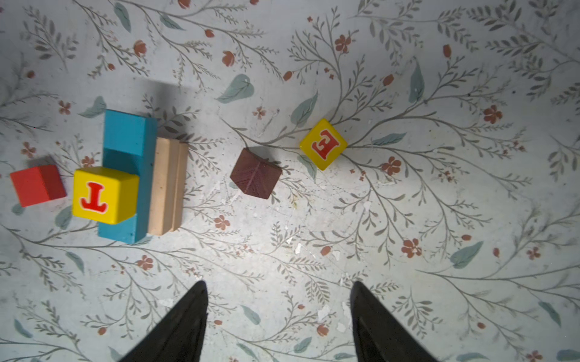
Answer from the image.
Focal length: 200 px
For pointing straight at the yellow cube at (105,191), is the needed shift up or down in the camera frame? Nudge it up.
Using the camera on my hand, how far up or down is the red cube at (45,177) from where I point (centimeters)? Moving 0.5 cm up aligns it.
Tell me how much farther the gripper must advance to line up with the yellow cube at (105,191). Use centimeters. It's 5.0 cm.
What is the depth gap between the gripper fingertips and the red cube at (45,177), along the approach direction only (centimeters)? 10.4 cm or so.
Is the gripper currently to the right of the yellow cube at (105,191), so that it must move left? (yes/no) yes
sideways offset the red cube at (45,177) vs gripper
Use centimeters. 20.9 cm left to line up with the red cube at (45,177).
